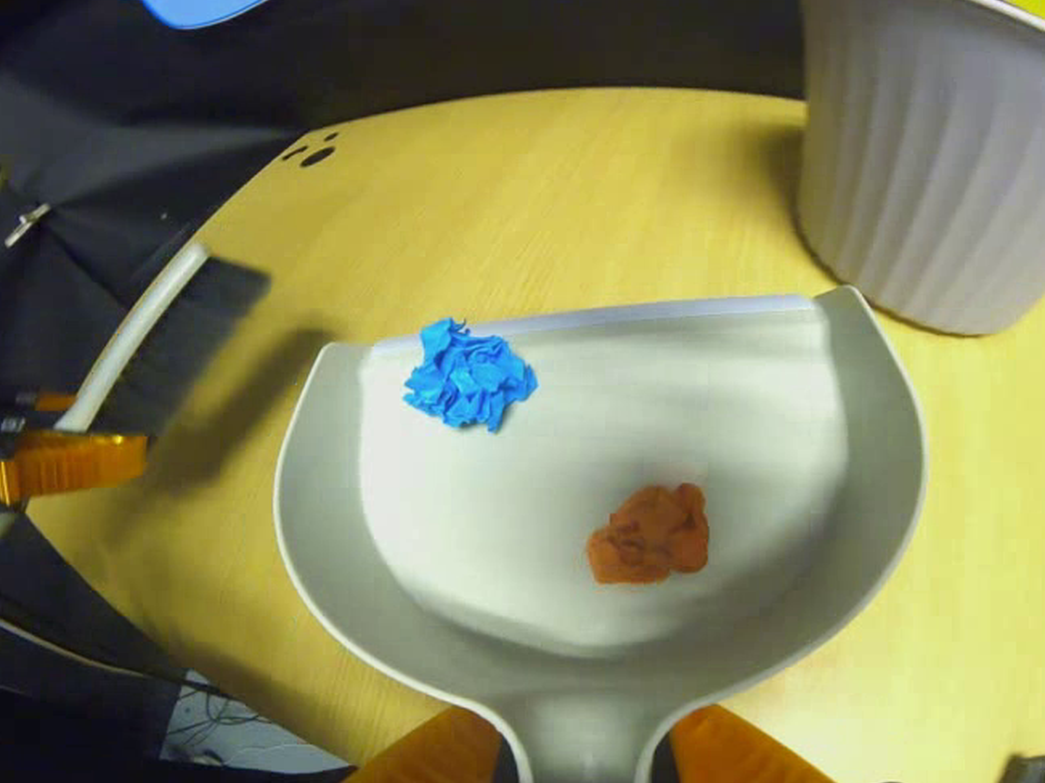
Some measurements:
(1) If you traced a finger across the picture starting from its left side, would it hit the blue wad @ (x=469, y=374) after the orange wad @ (x=650, y=533)?
Solution: no
(2) If the camera photo were rotated 180 degrees, which side of the blue wad @ (x=469, y=374) would the orange wad @ (x=650, y=533) appear on: left or right?
Solution: left
